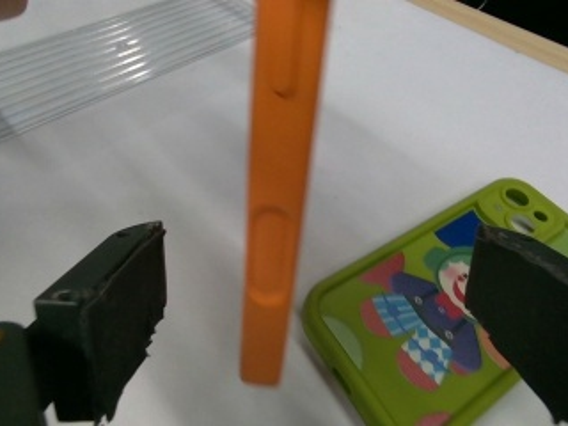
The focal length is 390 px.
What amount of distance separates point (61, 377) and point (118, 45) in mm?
298

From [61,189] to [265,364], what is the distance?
0.563 ft

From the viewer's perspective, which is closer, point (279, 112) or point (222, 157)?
point (279, 112)

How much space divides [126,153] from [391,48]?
225mm

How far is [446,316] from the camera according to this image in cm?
16.4

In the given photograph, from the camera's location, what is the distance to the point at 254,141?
6.7cm

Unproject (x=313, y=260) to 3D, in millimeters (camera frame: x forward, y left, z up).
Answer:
(190, -14, -23)

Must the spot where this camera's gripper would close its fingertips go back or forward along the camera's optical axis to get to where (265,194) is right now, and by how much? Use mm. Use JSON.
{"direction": "back", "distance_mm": 40}

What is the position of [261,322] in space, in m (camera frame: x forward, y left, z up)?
(0.087, 0.005, -0.025)

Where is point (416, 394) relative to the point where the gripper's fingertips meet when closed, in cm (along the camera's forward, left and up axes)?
(3.2, -4.2, -6.0)

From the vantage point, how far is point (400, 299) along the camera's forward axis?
0.168 m

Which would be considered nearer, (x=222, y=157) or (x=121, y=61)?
(x=222, y=157)

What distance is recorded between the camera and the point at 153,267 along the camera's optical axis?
0.089 meters

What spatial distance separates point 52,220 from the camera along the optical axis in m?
0.196

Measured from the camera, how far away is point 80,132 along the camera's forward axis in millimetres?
237

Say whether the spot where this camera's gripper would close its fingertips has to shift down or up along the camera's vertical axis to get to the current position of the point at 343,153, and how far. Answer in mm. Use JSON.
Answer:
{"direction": "up", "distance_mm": 45}

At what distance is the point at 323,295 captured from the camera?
0.166 metres

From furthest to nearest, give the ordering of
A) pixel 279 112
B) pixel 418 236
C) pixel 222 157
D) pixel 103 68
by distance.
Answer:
pixel 103 68
pixel 222 157
pixel 418 236
pixel 279 112

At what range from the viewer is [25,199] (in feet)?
0.666

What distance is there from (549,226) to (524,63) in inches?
7.25

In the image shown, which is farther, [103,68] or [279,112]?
[103,68]

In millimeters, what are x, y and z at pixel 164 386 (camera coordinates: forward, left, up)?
(151, 48, -69)

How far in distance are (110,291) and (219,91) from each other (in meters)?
0.223

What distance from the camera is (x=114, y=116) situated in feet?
0.811

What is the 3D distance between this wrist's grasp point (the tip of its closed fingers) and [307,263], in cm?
7.8

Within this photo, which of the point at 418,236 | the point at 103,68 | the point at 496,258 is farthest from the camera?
the point at 103,68

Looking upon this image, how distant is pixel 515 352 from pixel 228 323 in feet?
0.374
